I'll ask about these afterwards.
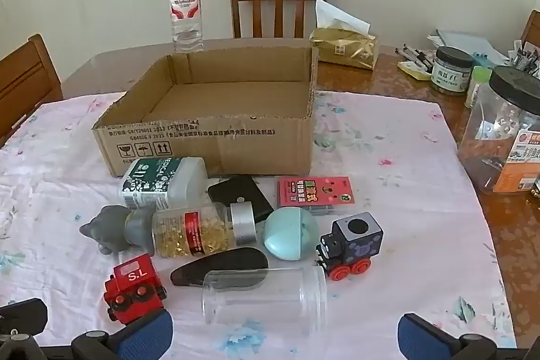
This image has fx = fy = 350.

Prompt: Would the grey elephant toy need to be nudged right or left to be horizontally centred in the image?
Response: Right.

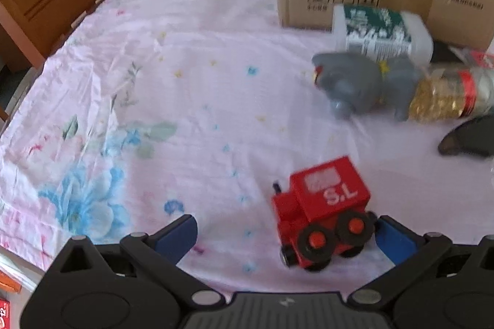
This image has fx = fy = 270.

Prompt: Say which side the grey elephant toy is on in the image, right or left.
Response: Right.

